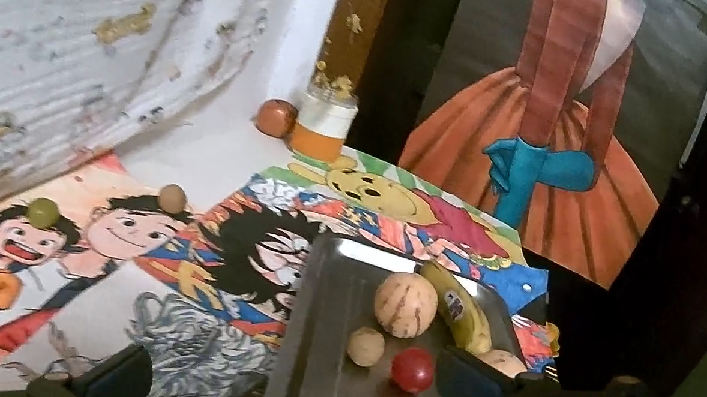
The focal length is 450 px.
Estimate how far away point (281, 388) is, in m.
0.256
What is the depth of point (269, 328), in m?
0.319
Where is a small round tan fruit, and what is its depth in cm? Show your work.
Location: (367, 344)
Edges: (359, 366), (371, 329)
Apparent span = sqrt((371 - 359)^2 + (366 - 329)^2) = 39 px
Actual span: about 2.8 cm
Distance from the camera = focal length * actual span / apparent span = 450 * 2.8 / 39 = 32.3 cm
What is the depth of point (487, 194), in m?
0.910
